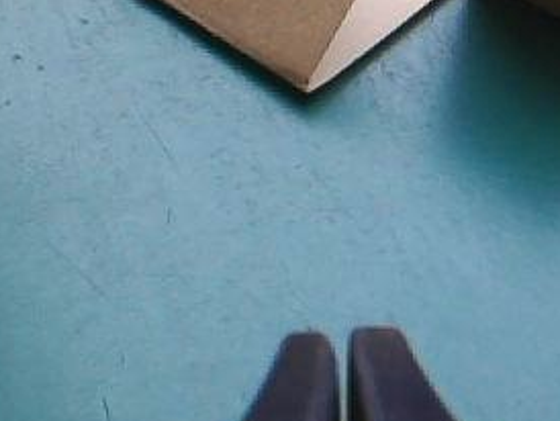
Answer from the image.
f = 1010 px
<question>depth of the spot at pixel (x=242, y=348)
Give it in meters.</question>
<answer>0.308</answer>
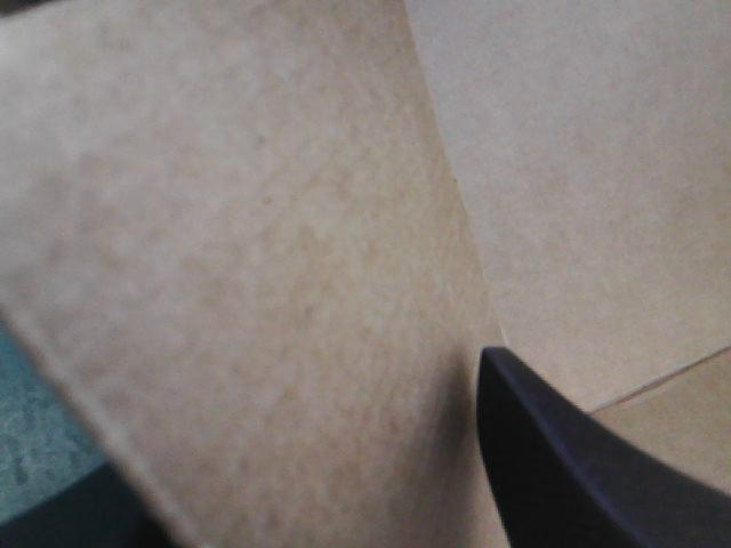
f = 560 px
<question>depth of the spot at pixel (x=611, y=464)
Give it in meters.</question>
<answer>0.074</answer>
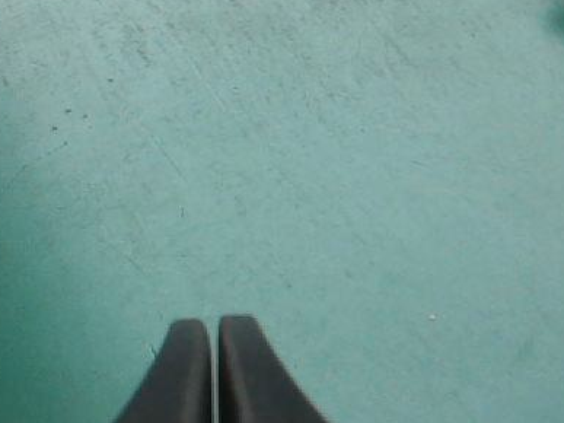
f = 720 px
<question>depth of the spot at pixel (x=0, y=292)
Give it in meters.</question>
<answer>0.310</answer>
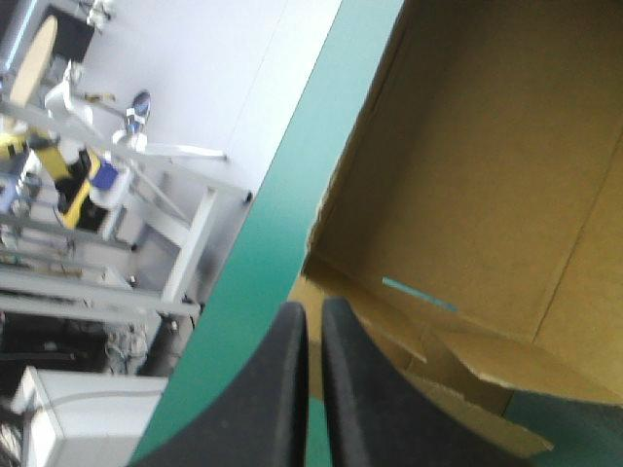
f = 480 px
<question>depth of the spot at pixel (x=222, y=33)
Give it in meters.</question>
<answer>2.998</answer>
